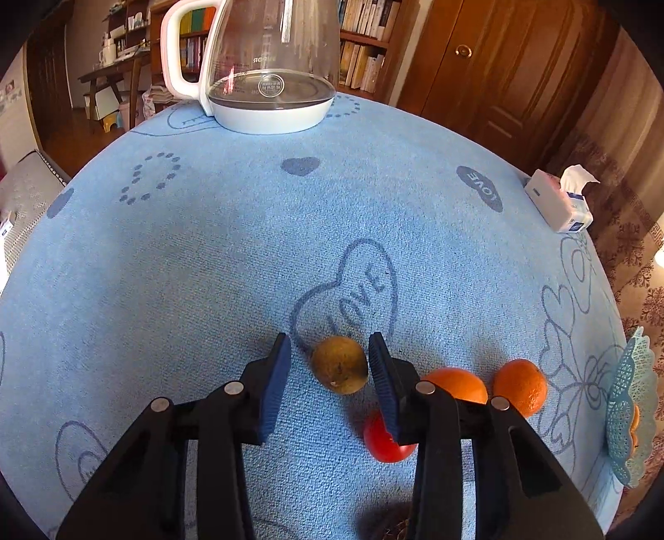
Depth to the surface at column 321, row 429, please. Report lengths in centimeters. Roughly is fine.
11 centimeters
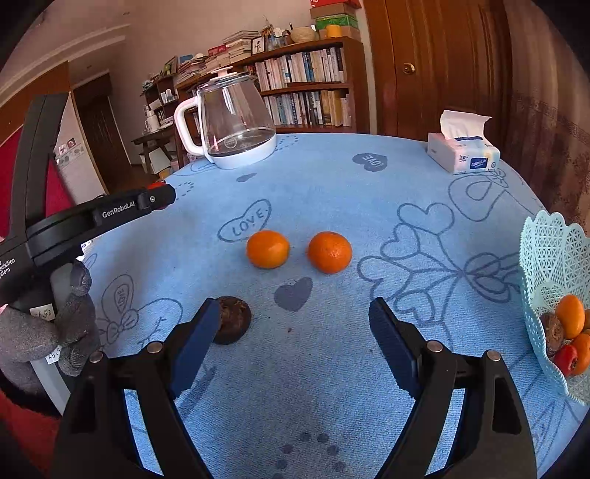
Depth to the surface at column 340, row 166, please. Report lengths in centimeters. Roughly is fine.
35 centimeters
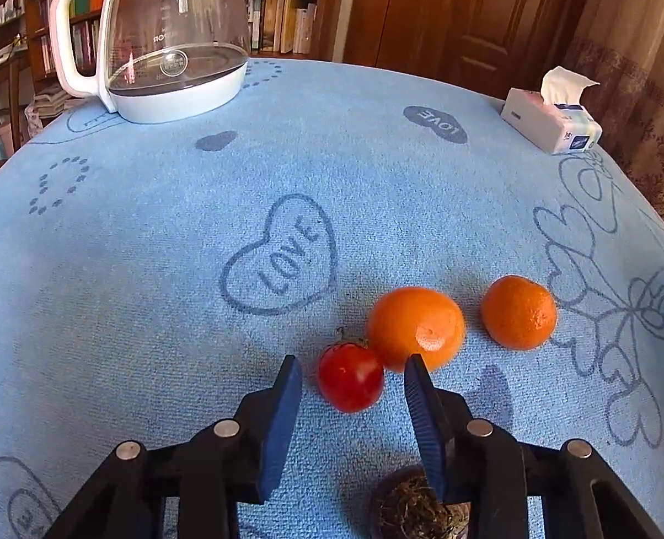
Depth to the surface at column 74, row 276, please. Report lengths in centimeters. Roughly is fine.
14 centimeters
